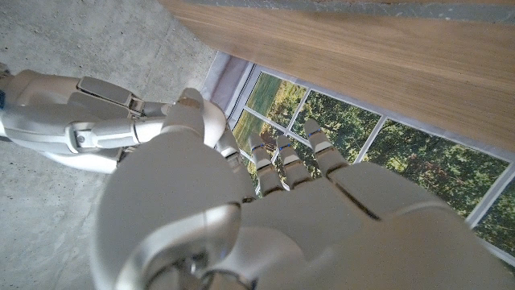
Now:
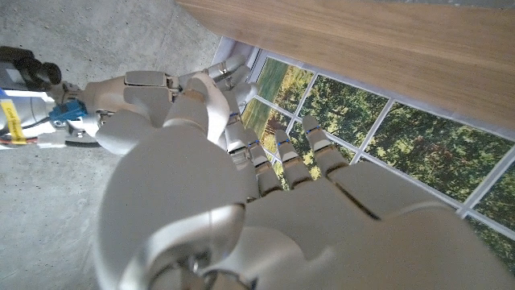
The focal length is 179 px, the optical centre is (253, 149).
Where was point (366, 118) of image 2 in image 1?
[359, 135]
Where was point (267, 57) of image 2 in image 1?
[261, 72]
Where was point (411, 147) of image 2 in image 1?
[405, 165]
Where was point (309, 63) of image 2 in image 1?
[302, 78]
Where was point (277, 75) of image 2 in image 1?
[270, 89]
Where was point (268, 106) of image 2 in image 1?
[261, 120]
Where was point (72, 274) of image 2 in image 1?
out of view
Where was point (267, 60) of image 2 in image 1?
[261, 75]
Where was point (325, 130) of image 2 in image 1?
hidden
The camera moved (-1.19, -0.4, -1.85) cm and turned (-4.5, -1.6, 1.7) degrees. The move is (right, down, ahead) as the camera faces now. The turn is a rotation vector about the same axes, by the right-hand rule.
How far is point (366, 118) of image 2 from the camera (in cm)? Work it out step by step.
Same point in image 1: (359, 135)
Lens distortion: small
Without the rotation = (359, 135) rotated by (4.5, 1.6, -1.7) degrees = (366, 117)
Shift in y = 117 - 118 = -1 px, too small to triangulate
Depth by eye ≈ 43.6 cm
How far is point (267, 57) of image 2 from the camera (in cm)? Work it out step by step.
Same point in image 1: (261, 72)
Lens distortion: small, but non-square pixels can throw off triangulation
Depth by eye ≈ 62.0 cm
